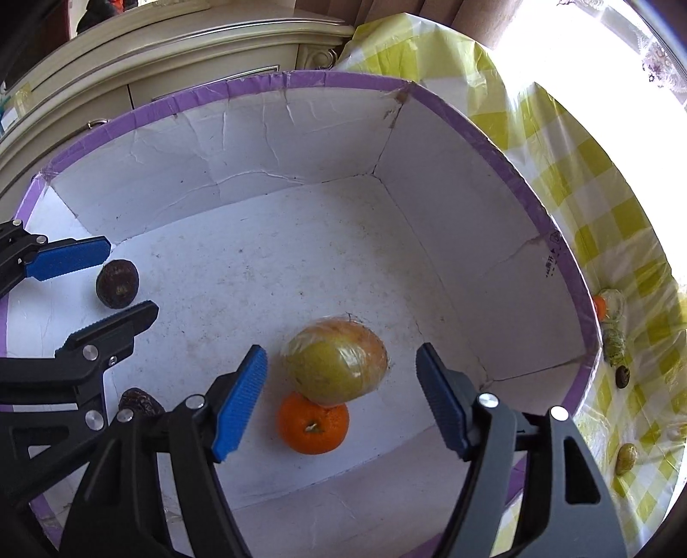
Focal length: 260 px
- Point to a white box. Answer 'missing' if you can't see it.
- column 493, row 154
- Do you have the orange in sight?
- Yes
